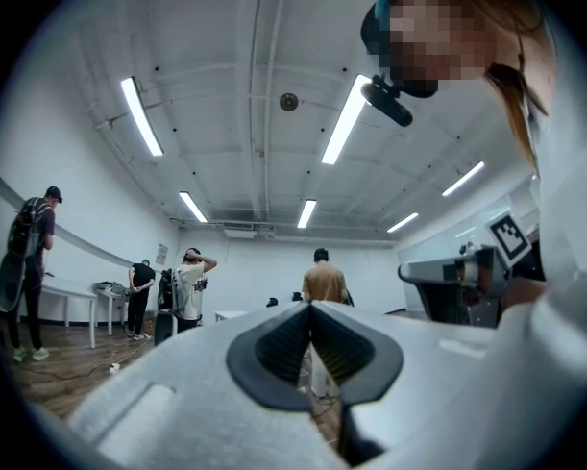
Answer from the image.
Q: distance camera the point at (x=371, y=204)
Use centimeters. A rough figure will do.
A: 391 centimeters
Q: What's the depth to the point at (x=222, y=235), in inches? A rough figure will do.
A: 159 inches
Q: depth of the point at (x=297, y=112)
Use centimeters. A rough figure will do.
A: 169 centimeters
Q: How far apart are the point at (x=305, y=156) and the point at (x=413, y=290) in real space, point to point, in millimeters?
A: 5155 millimeters
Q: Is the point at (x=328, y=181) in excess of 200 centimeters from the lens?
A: Yes
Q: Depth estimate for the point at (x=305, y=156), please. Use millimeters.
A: 2441 millimeters
